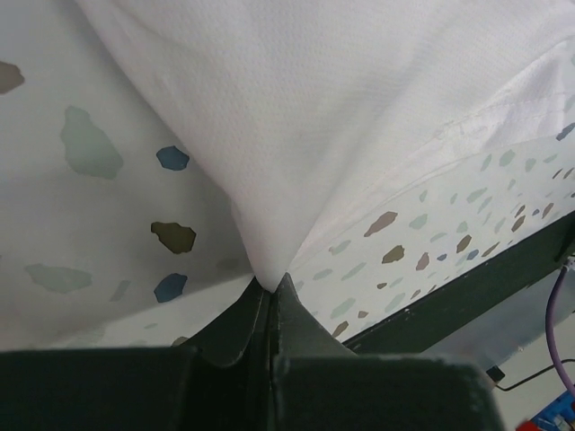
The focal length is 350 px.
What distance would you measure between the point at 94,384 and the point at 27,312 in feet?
0.35

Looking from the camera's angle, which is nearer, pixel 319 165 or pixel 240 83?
pixel 240 83

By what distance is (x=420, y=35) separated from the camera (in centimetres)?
11.5

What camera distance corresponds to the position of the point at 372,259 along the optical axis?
203mm

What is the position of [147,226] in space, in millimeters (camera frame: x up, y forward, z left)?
(-3, 114, 47)

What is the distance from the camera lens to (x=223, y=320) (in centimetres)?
9.0

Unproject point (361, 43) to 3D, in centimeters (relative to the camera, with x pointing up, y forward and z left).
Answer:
(5.2, 10.3, -2.0)

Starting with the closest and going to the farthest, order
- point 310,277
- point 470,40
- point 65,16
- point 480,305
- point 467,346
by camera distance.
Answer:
1. point 65,16
2. point 470,40
3. point 310,277
4. point 480,305
5. point 467,346

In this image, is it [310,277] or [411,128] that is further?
[310,277]

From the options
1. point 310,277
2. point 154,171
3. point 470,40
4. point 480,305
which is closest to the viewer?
point 154,171

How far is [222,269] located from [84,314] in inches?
2.03

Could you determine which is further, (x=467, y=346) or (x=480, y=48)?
(x=467, y=346)

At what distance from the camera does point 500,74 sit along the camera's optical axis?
14.8 cm

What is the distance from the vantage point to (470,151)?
0.551 ft

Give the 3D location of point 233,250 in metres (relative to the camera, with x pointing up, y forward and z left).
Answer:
(-0.013, 0.140, 0.024)

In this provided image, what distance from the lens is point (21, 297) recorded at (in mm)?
107

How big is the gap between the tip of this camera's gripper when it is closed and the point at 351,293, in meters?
0.08

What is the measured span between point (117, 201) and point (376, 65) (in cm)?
9.1

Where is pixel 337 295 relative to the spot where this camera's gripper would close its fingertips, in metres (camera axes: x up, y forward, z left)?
(-0.022, 0.061, -0.034)

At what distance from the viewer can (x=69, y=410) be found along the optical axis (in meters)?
0.03

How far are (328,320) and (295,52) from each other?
172 mm

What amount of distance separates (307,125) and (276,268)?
5.4cm

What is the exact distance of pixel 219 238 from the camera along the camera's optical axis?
0.436ft

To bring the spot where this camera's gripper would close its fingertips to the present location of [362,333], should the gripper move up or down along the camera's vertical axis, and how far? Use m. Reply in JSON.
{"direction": "down", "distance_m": 0.063}

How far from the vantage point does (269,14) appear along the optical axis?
86 mm

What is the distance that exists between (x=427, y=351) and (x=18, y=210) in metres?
0.38

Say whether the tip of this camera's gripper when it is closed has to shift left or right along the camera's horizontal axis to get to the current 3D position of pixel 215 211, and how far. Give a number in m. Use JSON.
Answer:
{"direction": "left", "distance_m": 0.019}
